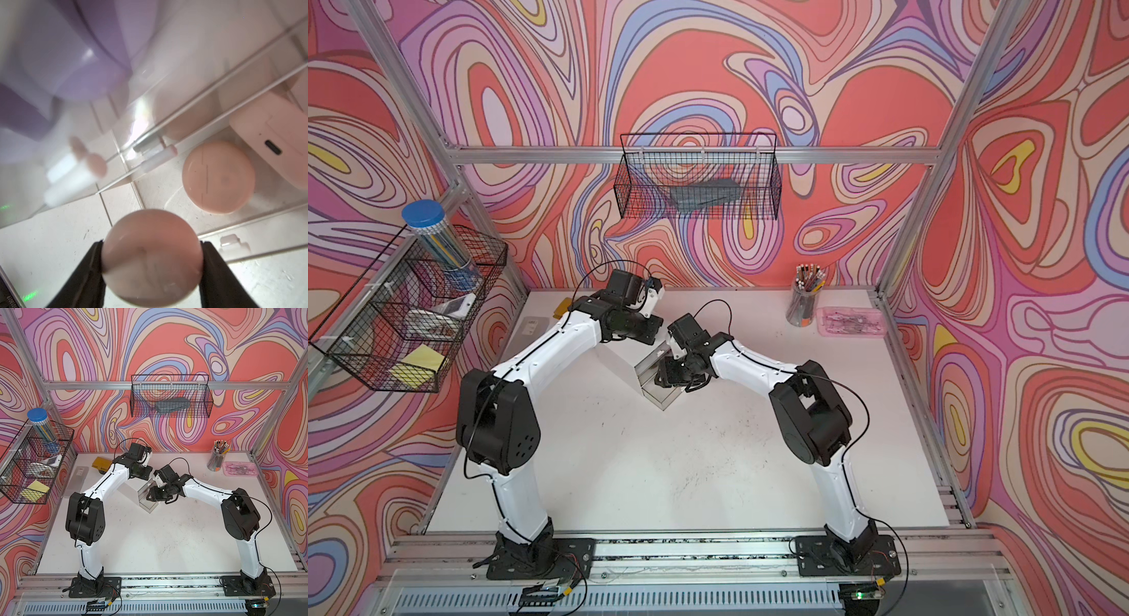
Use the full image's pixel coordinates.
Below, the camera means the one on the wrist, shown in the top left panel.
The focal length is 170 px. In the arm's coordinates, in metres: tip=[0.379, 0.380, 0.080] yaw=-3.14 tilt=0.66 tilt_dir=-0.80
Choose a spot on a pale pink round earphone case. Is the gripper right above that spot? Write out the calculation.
Pale pink round earphone case: pixel (152, 261)
Spot straight below the gripper: (157, 252)
Gap right in the picture ≈ 0.007 m, ignoring height (the point only appears left of the landing spot because of the viewpoint)
Gap up in the picture ≈ 0.006 m, ignoring height (the point only appears below the landing spot because of the viewpoint)
Picture right, in the arm's axes = (cos(yaw), sin(yaw)) = (cos(-3.14), sin(-3.14)) = (-1.000, -0.002)
Picture up, in the arm's axes = (-sin(yaw), cos(yaw)) = (0.002, -1.000)
Move = gap right × picture right + gap up × picture up = 0.007 × (-1.000, -0.002) + 0.006 × (0.002, -1.000) = (-0.007, -0.006) m
Target = tip + move = (0.379, 0.380) + (-0.007, -0.006) = (0.372, 0.374) m
Distance to move = √((-0.007)² + (-0.006)²) = 0.009 m
Lined up (within 0.02 m)? 0.009 < 0.02, so yes
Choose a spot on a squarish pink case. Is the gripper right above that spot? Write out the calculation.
Squarish pink case: pixel (290, 144)
Spot straight below the gripper: (157, 252)
Gap right in the picture ≈ 0.061 m
Gap up in the picture ≈ 0.056 m
Picture right, in the arm's axes = (cos(yaw), sin(yaw)) = (cos(-3.14), sin(-3.14)) = (-1.000, -0.002)
Picture up, in the arm's axes = (-sin(yaw), cos(yaw)) = (0.002, -1.000)
Move = gap right × picture right + gap up × picture up = 0.061 × (-1.000, -0.002) + 0.056 × (0.002, -1.000) = (-0.061, -0.056) m
Target = tip + move = (0.379, 0.380) + (-0.061, -0.056) = (0.318, 0.324) m
Distance to move = √((-0.061)² + (-0.056)²) = 0.083 m
Lined up (within 0.02 m)? 0.083 ≥ 0.02, so no
